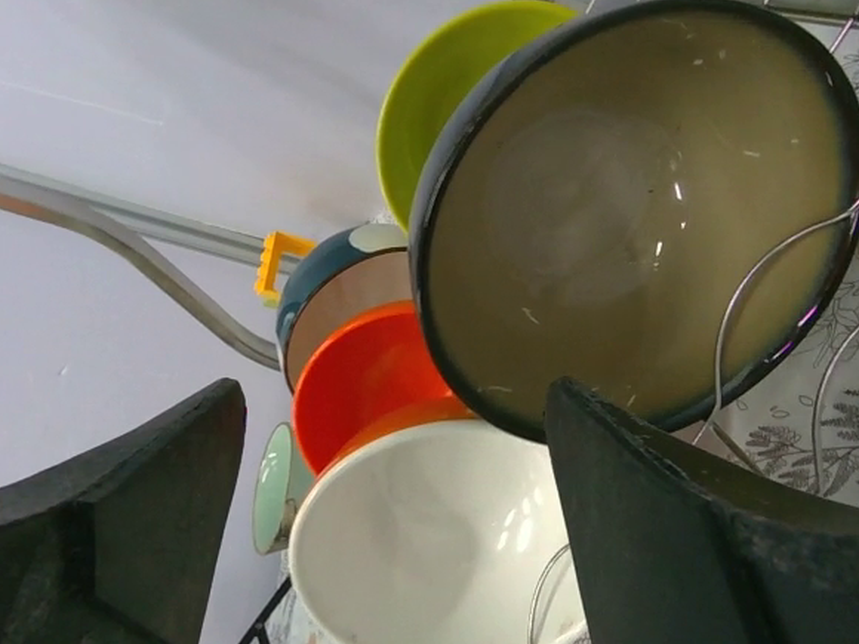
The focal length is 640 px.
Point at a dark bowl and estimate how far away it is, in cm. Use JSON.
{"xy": [655, 142], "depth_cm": 17.8}
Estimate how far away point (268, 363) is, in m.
0.406
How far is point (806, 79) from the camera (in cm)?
15.4
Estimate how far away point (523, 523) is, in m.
0.239
